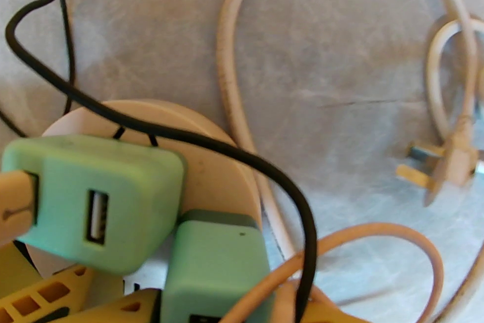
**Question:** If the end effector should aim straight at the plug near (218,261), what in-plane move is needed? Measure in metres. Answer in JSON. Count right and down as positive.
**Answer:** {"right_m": 0.002, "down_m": -0.022}

